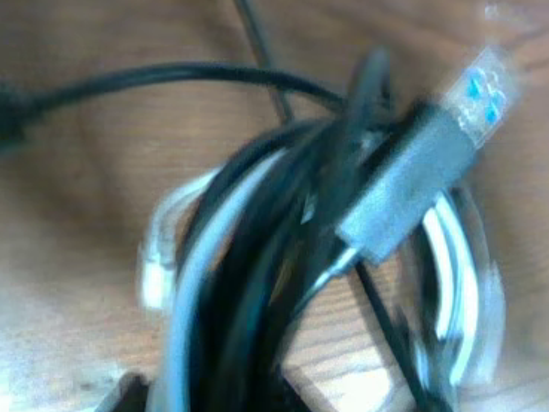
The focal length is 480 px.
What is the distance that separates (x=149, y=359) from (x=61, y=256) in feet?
0.183

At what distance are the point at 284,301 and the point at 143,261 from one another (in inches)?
4.26

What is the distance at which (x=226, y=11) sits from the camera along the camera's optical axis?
0.206 metres

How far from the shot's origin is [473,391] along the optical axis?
363 mm

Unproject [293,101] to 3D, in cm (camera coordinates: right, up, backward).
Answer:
(0.8, 4.9, -23.3)

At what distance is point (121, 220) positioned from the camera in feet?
0.571

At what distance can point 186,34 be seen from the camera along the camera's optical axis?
0.631 feet

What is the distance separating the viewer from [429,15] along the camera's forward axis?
31.1cm

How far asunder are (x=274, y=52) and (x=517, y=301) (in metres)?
0.299

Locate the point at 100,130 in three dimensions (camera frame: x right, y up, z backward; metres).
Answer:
(-0.063, 0.027, -0.168)

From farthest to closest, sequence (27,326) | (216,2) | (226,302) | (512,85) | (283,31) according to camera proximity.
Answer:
(512,85) → (283,31) → (216,2) → (27,326) → (226,302)

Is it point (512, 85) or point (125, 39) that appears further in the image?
point (512, 85)

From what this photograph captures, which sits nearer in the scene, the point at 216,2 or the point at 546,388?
the point at 216,2

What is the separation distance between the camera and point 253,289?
8.4cm

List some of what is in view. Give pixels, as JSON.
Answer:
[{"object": "white cable", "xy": [158, 249]}, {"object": "grey connector", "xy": [415, 159]}]

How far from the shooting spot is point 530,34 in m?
0.408

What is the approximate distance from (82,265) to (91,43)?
0.260ft

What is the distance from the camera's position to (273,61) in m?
0.224
